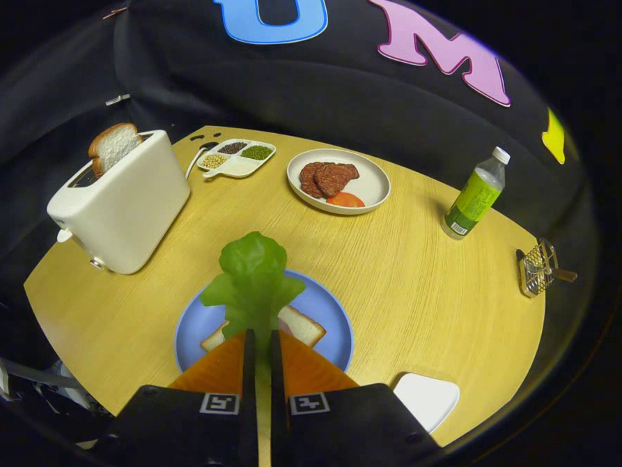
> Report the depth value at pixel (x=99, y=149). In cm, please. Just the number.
18.0
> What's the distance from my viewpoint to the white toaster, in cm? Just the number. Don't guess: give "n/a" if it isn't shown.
21.6
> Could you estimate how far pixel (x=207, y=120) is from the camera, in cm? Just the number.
66.5
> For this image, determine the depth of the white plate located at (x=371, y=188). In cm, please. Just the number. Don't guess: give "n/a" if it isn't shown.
43.7
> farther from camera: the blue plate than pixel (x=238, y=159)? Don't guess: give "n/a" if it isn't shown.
nope
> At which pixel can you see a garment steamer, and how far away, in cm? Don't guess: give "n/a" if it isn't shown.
n/a
